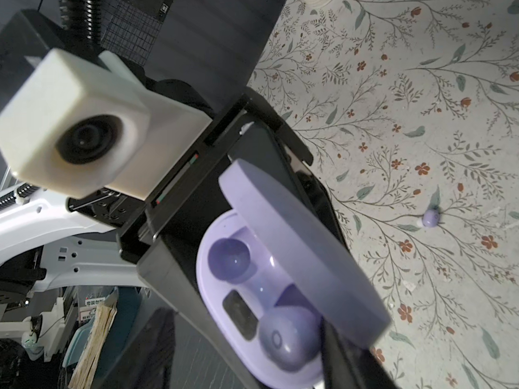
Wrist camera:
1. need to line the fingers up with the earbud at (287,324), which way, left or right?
right
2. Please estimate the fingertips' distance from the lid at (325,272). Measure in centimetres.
3.1
